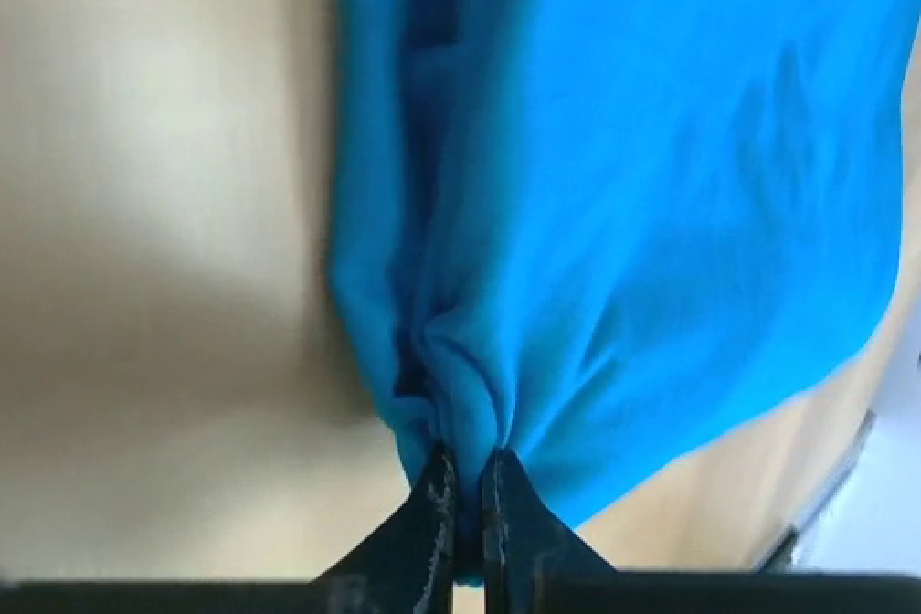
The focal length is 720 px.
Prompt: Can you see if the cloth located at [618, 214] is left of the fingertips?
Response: no

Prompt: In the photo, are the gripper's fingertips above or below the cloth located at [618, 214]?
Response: In the photo, the gripper's fingertips are below the cloth located at [618, 214].

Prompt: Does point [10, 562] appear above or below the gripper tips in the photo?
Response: In the photo, point [10, 562] is below the gripper tips.

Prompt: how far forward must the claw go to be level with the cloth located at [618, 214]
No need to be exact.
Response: The cloth located at [618, 214]: 6 centimeters.

